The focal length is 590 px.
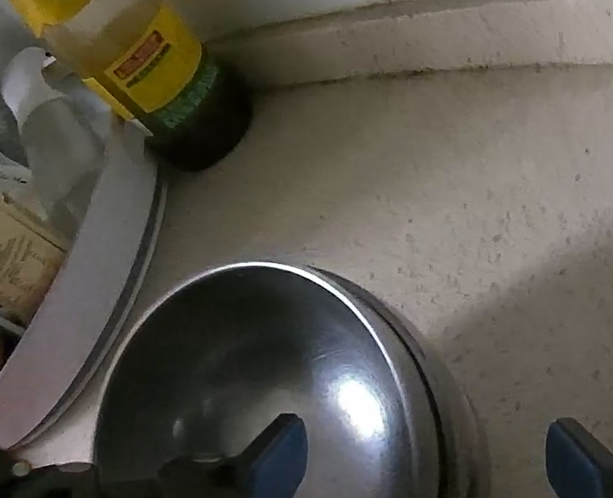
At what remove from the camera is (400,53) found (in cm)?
32.3

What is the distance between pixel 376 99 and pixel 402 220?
93 millimetres

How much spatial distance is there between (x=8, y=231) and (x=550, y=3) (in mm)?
294

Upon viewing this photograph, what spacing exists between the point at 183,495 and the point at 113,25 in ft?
0.930

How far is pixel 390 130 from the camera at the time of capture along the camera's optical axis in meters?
0.317

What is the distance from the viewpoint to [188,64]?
0.340 metres

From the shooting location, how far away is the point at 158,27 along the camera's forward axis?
31.9 centimetres

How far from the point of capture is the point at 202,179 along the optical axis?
0.385m

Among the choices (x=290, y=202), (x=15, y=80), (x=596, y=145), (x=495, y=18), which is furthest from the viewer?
(x=15, y=80)

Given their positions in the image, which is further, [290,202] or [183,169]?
[183,169]

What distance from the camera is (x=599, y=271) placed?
21.5 centimetres

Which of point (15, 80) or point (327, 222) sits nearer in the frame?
point (327, 222)

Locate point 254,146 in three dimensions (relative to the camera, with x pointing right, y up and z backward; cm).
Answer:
(-3.3, 6.4, -37.3)

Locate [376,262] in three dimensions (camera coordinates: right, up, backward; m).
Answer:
(0.032, -0.006, -0.276)

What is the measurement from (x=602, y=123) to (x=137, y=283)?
274 mm

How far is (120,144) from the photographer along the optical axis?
0.357 m

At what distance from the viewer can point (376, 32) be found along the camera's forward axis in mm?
316

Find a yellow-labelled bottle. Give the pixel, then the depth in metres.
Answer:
(98,5), 0.291 metres
